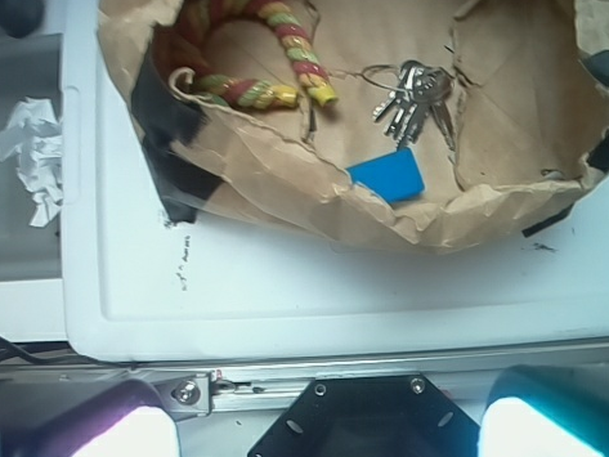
From the viewpoint of this photo, point (278, 71) is 291mm away.
Point (278, 71) and point (112, 340) are 211mm apart.
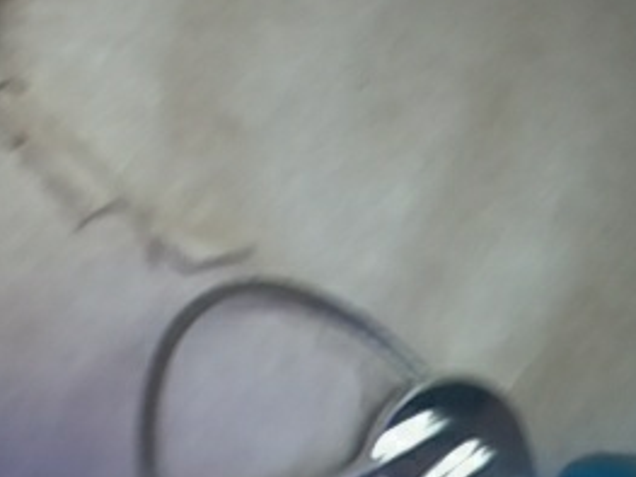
From the viewpoint of this photo, point (114, 187) is 78mm away.
Point (114, 187) and point (64, 170) are 5mm apart.
